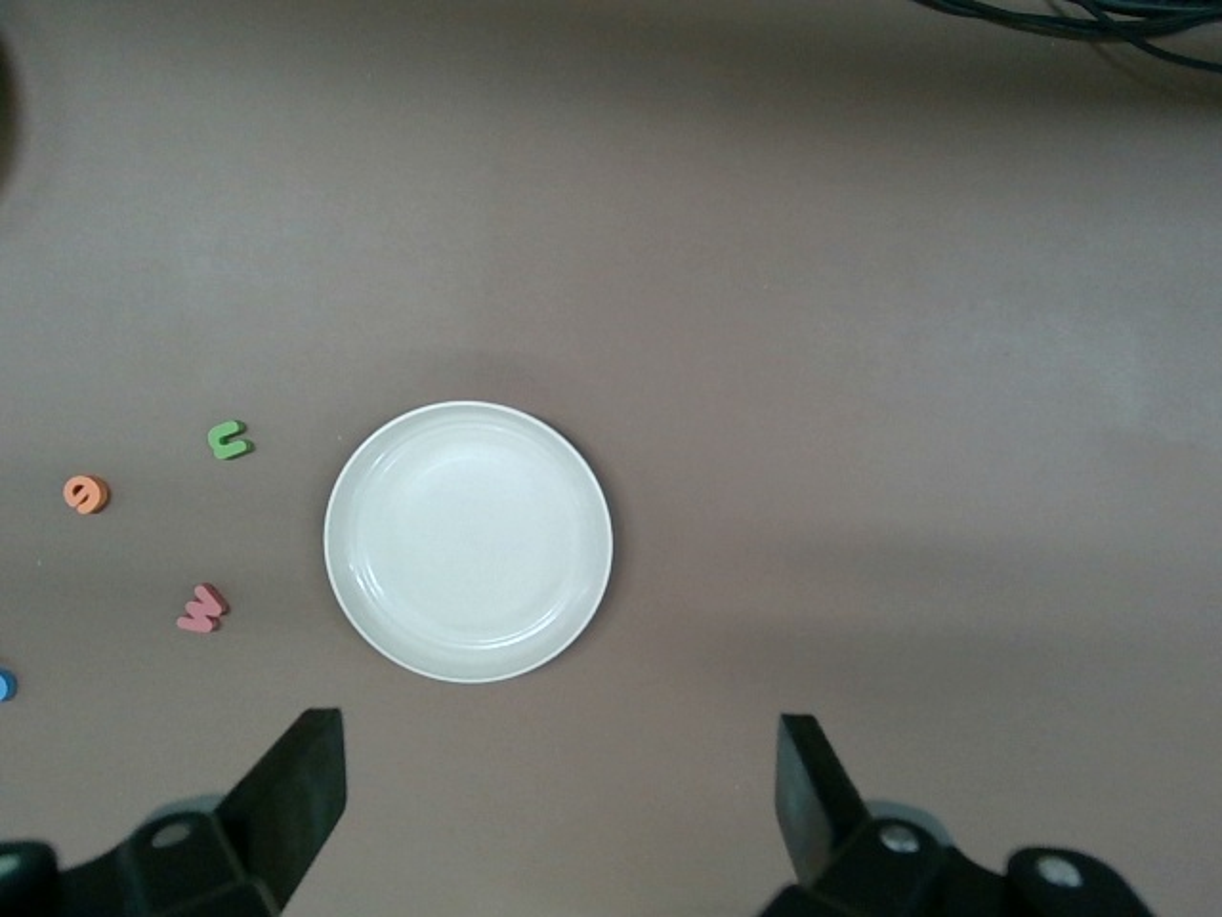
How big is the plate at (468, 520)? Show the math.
Physical span ≈ 19.8 cm
Opposite edges: (325, 541), (611, 541)
Span in the image = 611 − 325 = 286 px
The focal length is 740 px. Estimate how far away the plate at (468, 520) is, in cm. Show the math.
Distance = focal length × physical span / span in the image = 740 × 19.8 / 286 = 51.2 cm
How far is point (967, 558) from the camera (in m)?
0.54
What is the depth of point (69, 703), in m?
0.55
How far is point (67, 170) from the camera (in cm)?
50.5
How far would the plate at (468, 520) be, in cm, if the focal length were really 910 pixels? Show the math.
Distance = focal length × physical span / span in the image = 910 × 19.8 / 286 = 63.0 cm
